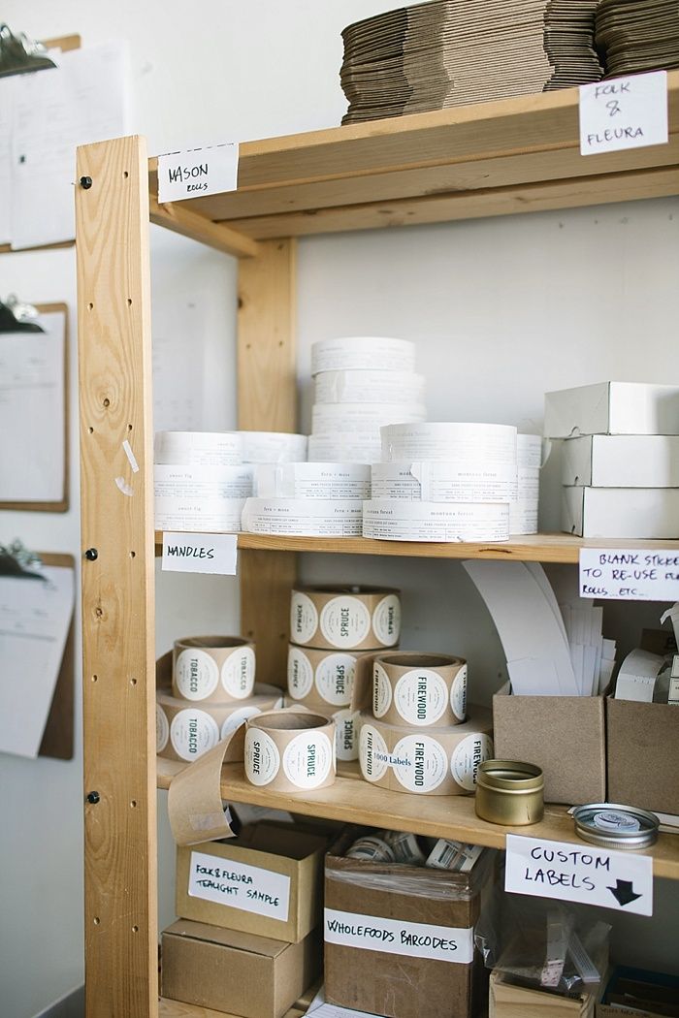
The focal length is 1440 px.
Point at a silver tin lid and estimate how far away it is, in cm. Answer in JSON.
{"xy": [616, 826], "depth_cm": 127.5}
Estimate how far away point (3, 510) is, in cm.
192.0
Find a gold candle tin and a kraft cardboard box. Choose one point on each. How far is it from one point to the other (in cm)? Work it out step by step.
Gold candle tin: at (510, 793), depth ≈ 129.6 cm
Kraft cardboard box: at (254, 881), depth ≈ 147.1 cm
Offset across the image ≈ 27.0 cm
Depth offset = 147.1 − 129.6 = 17.5 cm
Distance = √(offset across the image² + depth offset²) = √(27.0² + 17.5²) = 32.2 cm
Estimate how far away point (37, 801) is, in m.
1.926
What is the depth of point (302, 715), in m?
1.462
